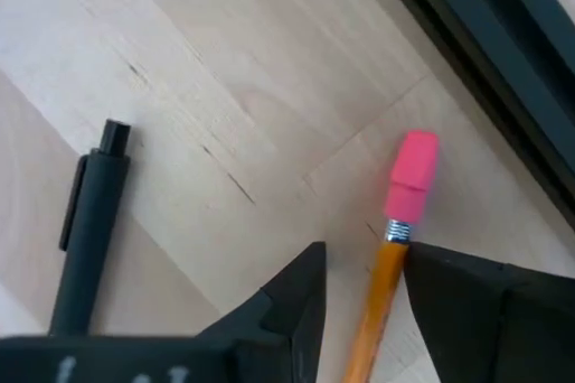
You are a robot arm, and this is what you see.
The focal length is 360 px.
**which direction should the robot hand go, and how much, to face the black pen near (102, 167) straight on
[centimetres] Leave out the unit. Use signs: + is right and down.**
[-7.4, -2.9]

